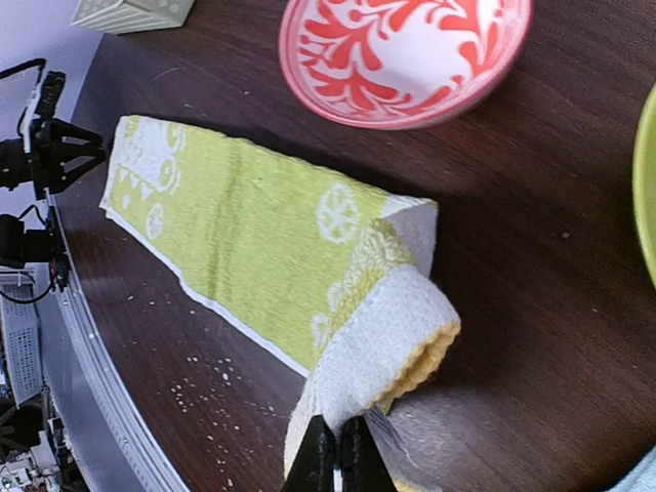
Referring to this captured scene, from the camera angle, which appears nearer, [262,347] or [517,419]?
[517,419]

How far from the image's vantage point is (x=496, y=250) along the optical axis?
15.3 centimetres

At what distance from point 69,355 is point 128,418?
267mm

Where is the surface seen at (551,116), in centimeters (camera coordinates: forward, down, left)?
(13.7, -6.1, -10.5)

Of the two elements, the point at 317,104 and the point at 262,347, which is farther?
the point at 262,347

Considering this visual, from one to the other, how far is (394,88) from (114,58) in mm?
496

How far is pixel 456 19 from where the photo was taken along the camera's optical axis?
144 millimetres

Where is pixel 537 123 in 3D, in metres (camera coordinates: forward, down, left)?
(0.141, -0.058, -0.099)

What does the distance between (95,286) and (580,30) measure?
0.559 m

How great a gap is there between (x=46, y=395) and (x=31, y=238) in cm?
53.4

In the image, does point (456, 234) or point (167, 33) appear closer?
point (456, 234)

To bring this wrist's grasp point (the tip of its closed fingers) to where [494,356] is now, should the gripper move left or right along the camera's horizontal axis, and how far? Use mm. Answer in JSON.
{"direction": "right", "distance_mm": 77}

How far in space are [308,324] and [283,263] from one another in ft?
0.136

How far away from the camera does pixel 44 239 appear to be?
49.0 cm

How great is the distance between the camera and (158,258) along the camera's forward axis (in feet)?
0.997

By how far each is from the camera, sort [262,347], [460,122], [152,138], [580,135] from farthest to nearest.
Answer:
[152,138], [262,347], [460,122], [580,135]

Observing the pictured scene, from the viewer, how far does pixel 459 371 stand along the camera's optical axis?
0.527 ft

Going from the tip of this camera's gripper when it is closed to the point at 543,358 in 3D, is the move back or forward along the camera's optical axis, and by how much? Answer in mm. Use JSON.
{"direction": "forward", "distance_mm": 46}

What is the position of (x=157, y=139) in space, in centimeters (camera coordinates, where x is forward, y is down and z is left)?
(30.2, -10.2, 17.3)

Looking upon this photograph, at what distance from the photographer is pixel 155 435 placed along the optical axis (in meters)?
0.325

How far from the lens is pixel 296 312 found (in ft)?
0.696

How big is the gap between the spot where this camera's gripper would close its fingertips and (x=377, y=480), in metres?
0.034

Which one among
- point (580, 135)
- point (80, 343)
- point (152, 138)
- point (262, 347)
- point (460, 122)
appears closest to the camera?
point (580, 135)

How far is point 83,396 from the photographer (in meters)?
0.467

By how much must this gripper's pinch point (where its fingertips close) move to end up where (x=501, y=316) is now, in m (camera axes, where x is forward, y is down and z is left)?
(0.059, -0.020, -0.079)

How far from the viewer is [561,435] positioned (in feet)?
0.425

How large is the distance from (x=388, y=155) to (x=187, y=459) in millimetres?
344
